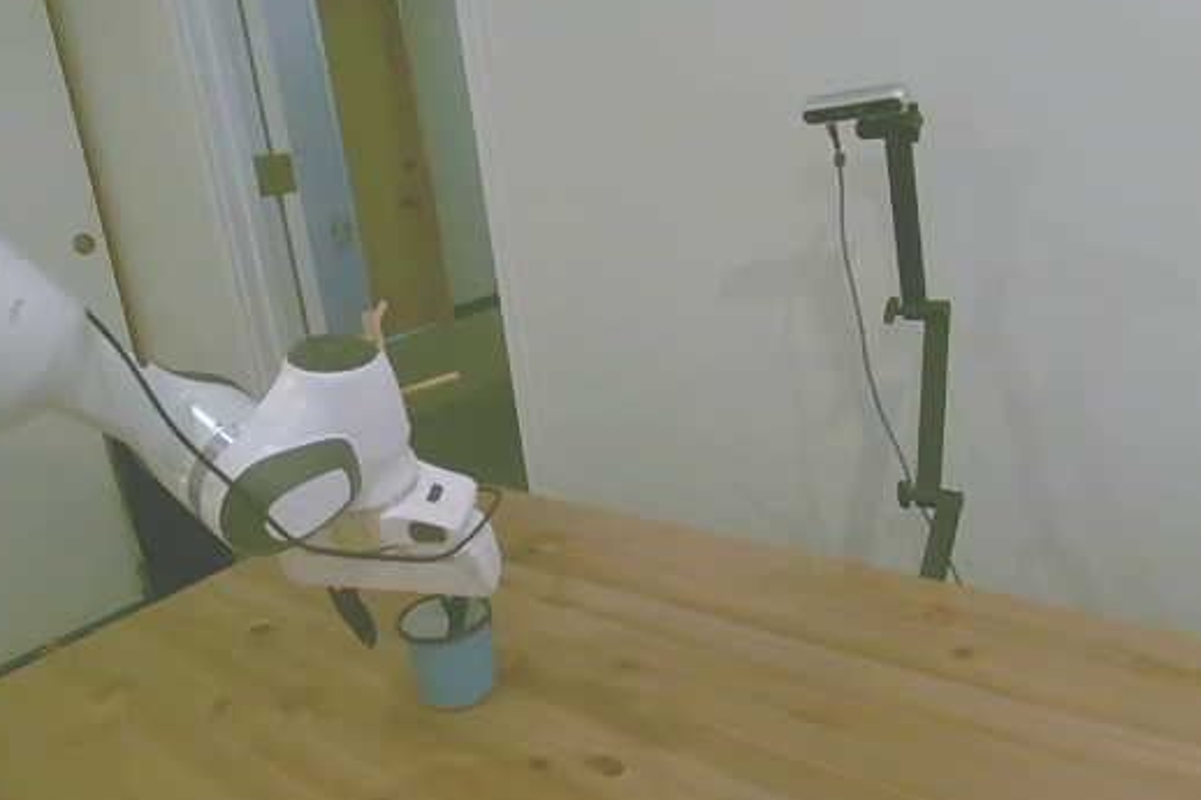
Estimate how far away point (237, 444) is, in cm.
65.7
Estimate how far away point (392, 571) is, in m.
0.808
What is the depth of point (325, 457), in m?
0.666
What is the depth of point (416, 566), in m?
0.800
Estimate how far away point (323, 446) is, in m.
0.670
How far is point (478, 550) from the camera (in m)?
0.770
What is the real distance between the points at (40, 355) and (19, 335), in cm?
1.7
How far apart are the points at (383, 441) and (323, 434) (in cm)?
5.3
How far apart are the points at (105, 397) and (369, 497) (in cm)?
20.7
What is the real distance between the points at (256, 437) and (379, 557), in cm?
19.7
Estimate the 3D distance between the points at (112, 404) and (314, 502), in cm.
16.2
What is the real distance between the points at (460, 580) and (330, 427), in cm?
20.6
